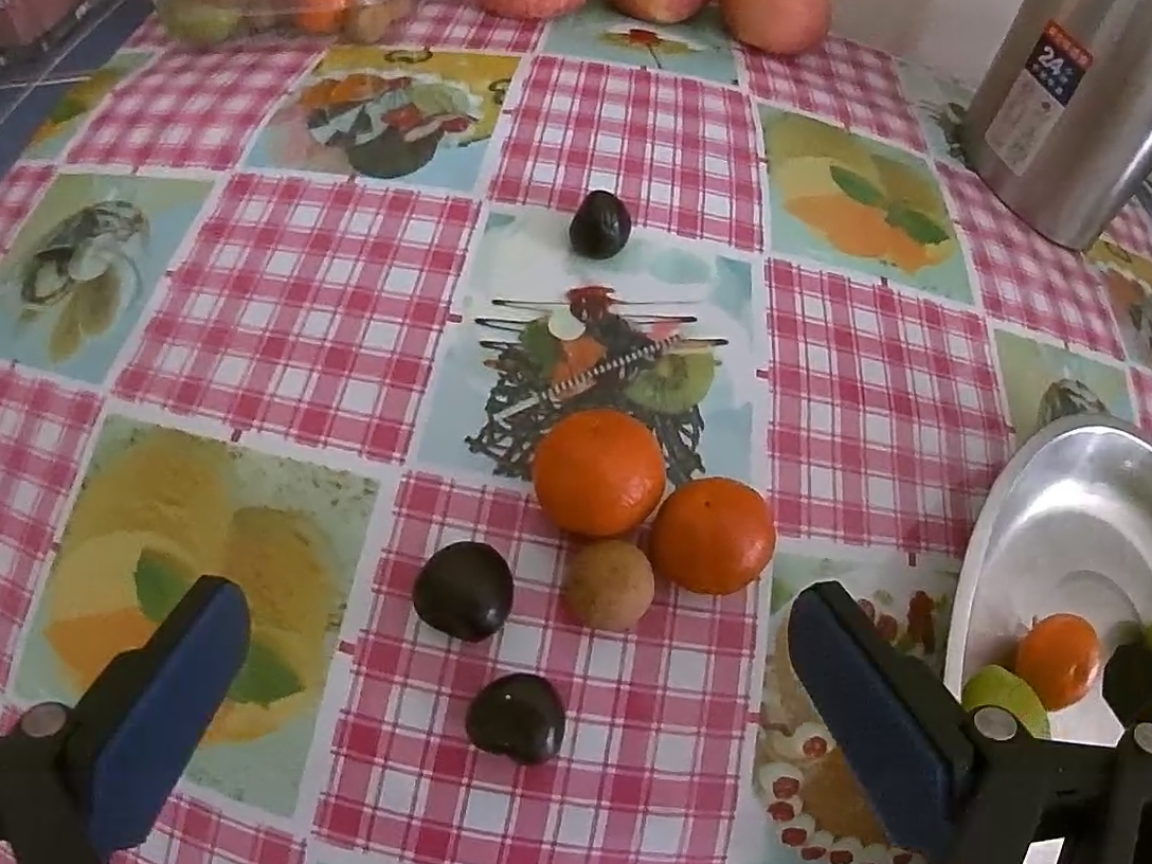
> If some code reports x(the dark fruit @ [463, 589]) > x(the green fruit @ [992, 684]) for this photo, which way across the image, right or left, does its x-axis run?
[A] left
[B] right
[A] left
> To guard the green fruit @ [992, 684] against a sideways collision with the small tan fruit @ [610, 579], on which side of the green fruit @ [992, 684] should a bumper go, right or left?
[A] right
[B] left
[B] left
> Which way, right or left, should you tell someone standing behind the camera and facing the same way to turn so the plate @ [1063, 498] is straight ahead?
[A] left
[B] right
[B] right
